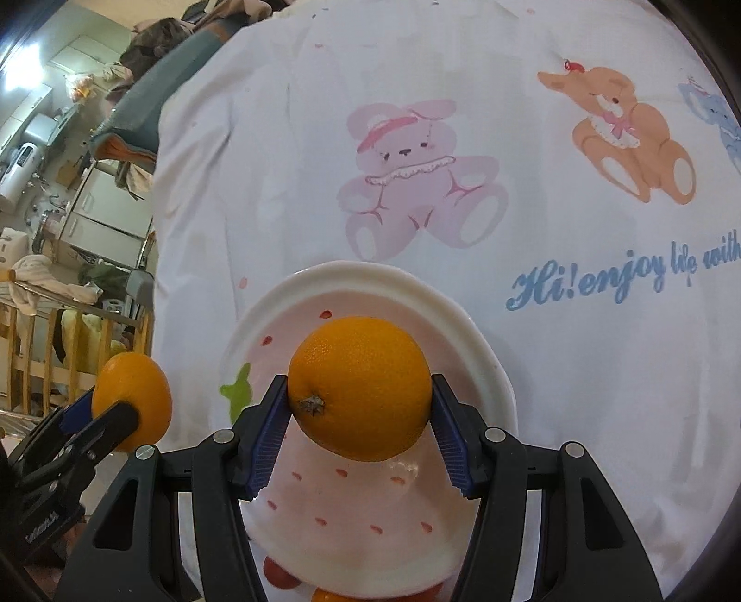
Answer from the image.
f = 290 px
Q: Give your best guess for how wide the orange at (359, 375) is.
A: 0.05 meters
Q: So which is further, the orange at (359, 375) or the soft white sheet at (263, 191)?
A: the soft white sheet
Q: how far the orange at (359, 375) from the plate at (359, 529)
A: 0.12 meters
